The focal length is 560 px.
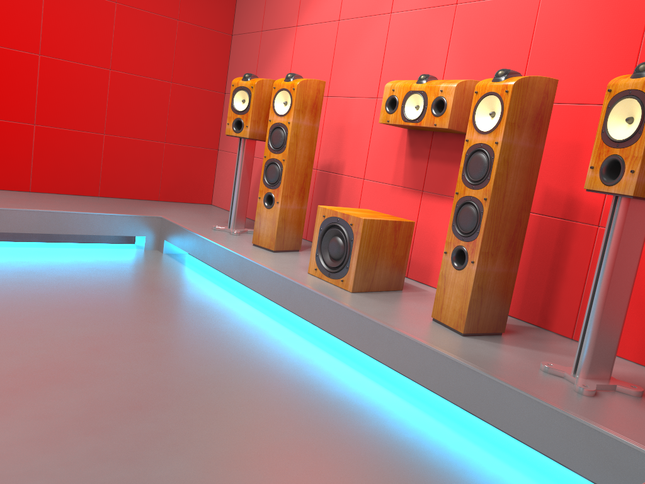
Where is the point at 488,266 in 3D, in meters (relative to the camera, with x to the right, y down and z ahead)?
(0.65, 0.10, 2.20)

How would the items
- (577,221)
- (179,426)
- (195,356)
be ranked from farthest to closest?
(577,221) → (195,356) → (179,426)

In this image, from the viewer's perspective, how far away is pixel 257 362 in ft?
7.49

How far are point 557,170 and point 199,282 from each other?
206 centimetres

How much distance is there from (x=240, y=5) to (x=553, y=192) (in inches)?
133

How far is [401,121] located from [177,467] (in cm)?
206

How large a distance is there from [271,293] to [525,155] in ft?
4.58

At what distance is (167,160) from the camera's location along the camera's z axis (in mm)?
4779

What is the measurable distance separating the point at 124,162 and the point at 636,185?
3.88 metres

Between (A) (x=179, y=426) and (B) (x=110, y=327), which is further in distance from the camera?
(B) (x=110, y=327)

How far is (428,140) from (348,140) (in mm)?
685

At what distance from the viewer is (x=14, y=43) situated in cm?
393

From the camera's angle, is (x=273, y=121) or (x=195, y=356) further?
(x=273, y=121)

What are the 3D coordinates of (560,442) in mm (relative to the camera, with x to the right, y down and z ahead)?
(695, 586, 1632)

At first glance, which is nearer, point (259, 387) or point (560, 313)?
point (259, 387)

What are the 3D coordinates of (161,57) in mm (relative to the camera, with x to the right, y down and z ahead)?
(-1313, -1504, 4559)

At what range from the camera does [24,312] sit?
7.97ft

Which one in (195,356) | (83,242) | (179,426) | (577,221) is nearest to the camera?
(179,426)

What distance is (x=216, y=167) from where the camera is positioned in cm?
505

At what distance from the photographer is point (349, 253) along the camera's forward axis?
2.65 m

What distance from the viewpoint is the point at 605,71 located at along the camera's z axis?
7.66ft

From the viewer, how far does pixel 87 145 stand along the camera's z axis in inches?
172

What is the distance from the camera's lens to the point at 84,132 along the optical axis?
14.2 ft
